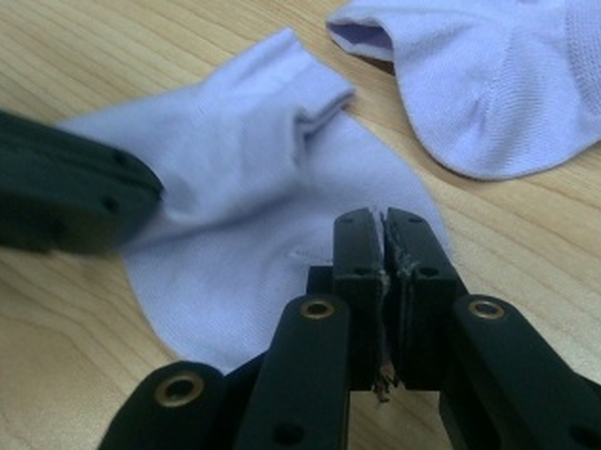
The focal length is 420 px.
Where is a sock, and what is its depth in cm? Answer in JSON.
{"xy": [267, 164], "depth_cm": 10.1}
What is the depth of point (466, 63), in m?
0.125
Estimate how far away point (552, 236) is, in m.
0.116
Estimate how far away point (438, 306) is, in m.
0.070
